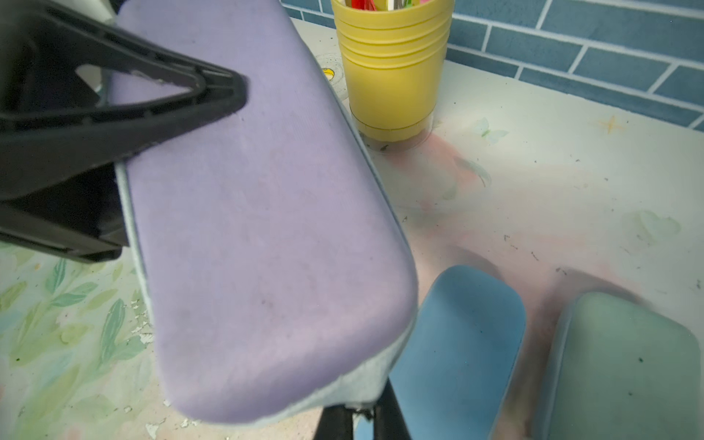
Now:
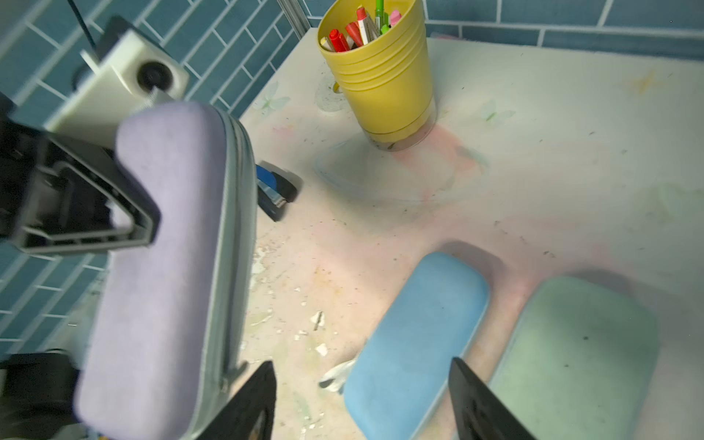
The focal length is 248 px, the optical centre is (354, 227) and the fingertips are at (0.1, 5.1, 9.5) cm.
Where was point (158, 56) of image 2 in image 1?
out of view
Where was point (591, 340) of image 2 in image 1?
[643, 360]
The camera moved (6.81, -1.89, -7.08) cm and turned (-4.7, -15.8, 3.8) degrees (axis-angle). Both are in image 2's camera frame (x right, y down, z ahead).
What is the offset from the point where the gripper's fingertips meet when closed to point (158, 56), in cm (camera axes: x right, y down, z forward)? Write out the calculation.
Same point in image 1: out of view, so can't triangulate
Depth by eye ≈ 16.2 cm
Right of the camera ≈ -12.9 cm
Down from the camera ≈ -10.5 cm
From the fingertips = (right, down, depth) − fingertips = (-12.9, -10.5, 16.2) − (0.1, 5.1, 9.5) = (-13.0, -15.6, 6.7) cm
Between the fingers? no
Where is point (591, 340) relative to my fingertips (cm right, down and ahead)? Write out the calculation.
Same point in image 1: (643, 360)
Lens distortion: small
Corrected for the turn = (643, 360) rotated by (4.7, 15.8, -3.8) degrees = (877, 366)
Disparity in x = 877 − 591 = 286 px
Pixels from centre = 877 − 354 = 523 px
Depth = (focal length × move right − pixels from centre × move ahead) / disparity = (248 × 6.81 − 523 × (-7.08)) / 286 = (1688.88 − (-3702.84)) / 286 = 5391.72 / 286 = 18.9 cm
Right of the camera ≈ 18.1 cm
Down from the camera ≈ 7.9 cm
From the fingertips = (right, down, depth) − fingertips = (18.1, 7.9, 18.9) − (0.1, 5.1, 9.5) = (18.0, 2.8, 9.4) cm
Between the fingers? no
